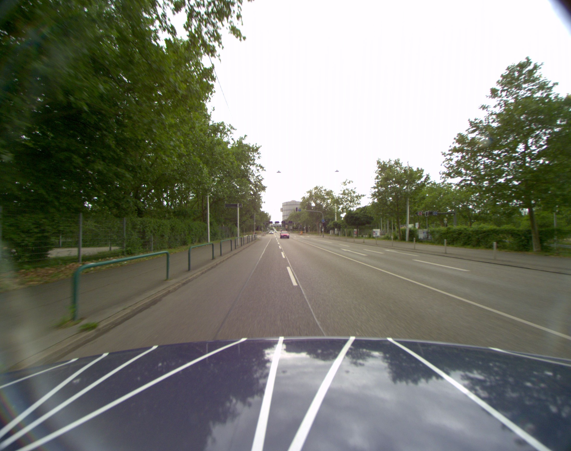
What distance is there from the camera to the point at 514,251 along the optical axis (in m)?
14.0

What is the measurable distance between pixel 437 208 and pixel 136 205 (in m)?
58.1

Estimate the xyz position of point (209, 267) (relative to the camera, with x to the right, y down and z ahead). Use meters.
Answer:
(-3.37, 1.88, 9.12)

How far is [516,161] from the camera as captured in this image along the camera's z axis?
11.5m

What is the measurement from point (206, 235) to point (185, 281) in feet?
57.3

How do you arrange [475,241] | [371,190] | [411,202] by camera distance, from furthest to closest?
[371,190], [411,202], [475,241]

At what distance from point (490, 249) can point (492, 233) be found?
1.23 meters

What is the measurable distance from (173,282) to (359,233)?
34891 mm

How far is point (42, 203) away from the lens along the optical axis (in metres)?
6.56

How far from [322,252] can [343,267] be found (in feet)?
19.6

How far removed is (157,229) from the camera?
13.6 metres

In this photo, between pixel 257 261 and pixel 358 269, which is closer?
pixel 358 269

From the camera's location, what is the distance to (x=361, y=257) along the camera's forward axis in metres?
12.7

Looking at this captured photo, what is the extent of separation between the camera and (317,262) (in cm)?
1074

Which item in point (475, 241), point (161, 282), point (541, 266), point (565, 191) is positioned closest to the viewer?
point (161, 282)

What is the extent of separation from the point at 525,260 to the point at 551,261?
0.86 meters

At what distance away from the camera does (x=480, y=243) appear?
1666cm

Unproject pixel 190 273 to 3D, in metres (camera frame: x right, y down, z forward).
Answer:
(-3.66, 1.85, 7.87)

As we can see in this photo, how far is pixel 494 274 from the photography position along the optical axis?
8.22 m

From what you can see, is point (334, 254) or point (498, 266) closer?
point (498, 266)

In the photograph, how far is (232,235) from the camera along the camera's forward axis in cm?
4016

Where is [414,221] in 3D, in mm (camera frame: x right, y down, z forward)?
(39151, -1188, 64988)

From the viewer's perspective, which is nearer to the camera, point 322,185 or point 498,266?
point 498,266
